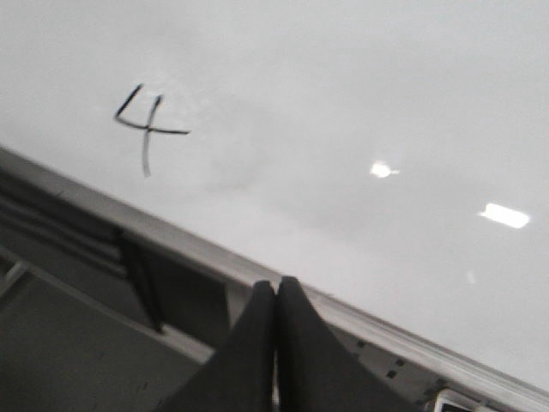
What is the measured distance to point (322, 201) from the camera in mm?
293

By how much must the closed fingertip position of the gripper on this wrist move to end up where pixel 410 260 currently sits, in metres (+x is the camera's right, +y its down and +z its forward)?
(0.087, 0.010, 0.161)

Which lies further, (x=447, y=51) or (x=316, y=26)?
(x=316, y=26)

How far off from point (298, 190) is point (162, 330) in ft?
1.617

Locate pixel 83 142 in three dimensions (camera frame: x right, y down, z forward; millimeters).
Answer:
(-162, -46, 352)

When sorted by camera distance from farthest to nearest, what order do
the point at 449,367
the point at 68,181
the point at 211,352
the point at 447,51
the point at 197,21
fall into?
the point at 211,352, the point at 68,181, the point at 197,21, the point at 449,367, the point at 447,51

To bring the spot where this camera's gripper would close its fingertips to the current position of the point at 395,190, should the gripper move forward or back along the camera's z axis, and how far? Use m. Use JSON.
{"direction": "forward", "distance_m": 0.158}

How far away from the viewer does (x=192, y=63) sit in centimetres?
31.1

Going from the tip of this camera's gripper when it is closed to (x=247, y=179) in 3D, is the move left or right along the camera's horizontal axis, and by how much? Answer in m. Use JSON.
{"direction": "left", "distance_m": 0.023}

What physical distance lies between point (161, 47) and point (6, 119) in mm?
171

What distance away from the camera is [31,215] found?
21.77 inches

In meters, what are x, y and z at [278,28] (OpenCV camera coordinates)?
(0.000, -0.114, 0.286)

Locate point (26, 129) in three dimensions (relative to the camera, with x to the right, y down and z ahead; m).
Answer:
(-0.220, -0.059, 0.371)

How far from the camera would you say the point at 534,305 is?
257 mm

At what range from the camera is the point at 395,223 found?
0.278 metres

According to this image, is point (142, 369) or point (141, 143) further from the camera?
point (142, 369)

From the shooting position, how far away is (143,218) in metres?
0.342

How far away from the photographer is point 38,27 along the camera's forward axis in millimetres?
353

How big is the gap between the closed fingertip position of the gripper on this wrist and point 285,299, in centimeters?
2.0

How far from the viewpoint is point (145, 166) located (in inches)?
13.23

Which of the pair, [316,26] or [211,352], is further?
[211,352]

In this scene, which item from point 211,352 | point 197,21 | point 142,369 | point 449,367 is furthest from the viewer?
point 142,369

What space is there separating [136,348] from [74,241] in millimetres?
667

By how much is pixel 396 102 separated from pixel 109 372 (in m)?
1.079

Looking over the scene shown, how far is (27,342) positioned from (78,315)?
0.135 meters

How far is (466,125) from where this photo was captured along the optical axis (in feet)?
0.839

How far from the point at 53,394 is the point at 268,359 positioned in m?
1.198
